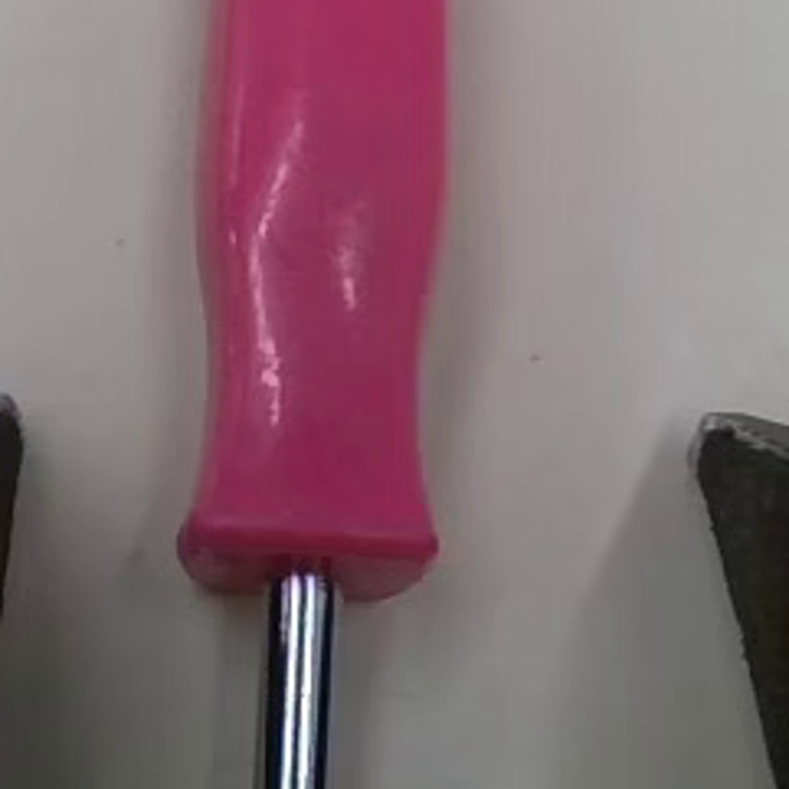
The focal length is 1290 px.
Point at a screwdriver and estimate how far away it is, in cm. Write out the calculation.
Pixel: (325, 54)
Endpoints: (211, 381), (417, 385)
Span in the image = sqrt((417 - 211)^2 + (385 - 381)^2) = 206 px
Actual span: about 1.5 cm
Distance from the camera = focal length * actual span / span in the image = 1290 * 1.5 / 206 = 9.4 cm
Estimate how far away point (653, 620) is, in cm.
9.7
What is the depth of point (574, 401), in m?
0.104
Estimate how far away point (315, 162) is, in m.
0.099
